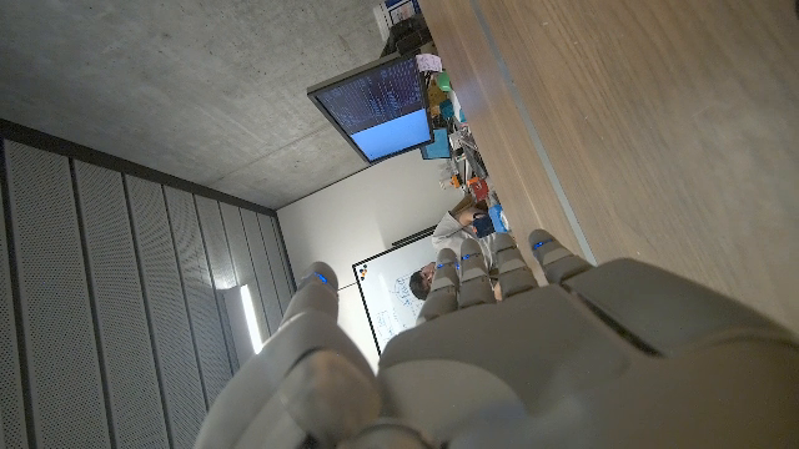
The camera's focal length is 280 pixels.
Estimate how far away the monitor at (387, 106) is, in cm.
105.3
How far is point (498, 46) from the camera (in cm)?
33.3
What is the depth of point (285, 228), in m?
2.630
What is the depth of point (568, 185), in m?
0.289
